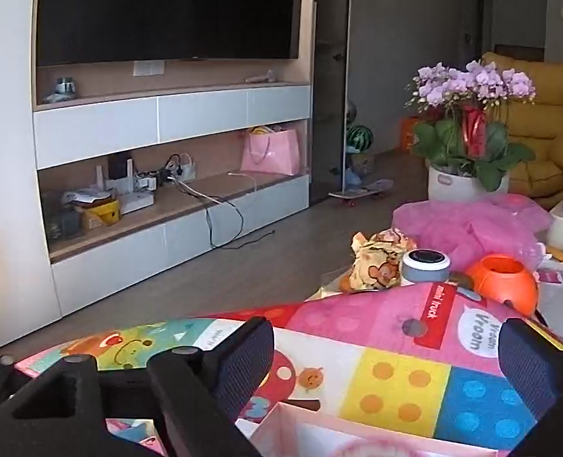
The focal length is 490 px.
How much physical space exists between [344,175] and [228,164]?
3.144 feet

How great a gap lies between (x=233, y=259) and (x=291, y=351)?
1714mm

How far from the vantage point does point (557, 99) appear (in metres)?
2.20

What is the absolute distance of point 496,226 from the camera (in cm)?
90.9

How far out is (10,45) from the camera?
133.2 cm

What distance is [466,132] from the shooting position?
136.2 cm

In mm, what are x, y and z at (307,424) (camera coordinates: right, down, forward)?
(17, 173, 410)

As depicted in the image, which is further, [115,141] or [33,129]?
[115,141]

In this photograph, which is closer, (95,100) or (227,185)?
(95,100)

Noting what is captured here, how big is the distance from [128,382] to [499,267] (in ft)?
2.83

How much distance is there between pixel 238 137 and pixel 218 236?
0.67 meters

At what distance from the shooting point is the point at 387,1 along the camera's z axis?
3.71 m

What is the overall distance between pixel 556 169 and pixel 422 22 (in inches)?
120.11

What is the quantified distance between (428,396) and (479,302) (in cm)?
18.3

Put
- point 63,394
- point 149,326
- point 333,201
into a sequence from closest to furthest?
point 63,394 < point 149,326 < point 333,201

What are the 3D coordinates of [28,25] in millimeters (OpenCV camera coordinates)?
(-867, -635, 1363)

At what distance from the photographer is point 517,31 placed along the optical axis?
17.227 ft

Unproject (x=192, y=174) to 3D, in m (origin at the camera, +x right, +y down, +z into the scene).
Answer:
(-0.466, -0.273, 2.526)

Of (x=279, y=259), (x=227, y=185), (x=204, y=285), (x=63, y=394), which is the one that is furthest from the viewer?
(x=227, y=185)

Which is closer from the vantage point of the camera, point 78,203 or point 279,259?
point 78,203

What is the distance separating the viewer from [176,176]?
7.990 ft

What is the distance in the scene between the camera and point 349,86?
11.124ft

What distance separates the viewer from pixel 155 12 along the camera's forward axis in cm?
190.5
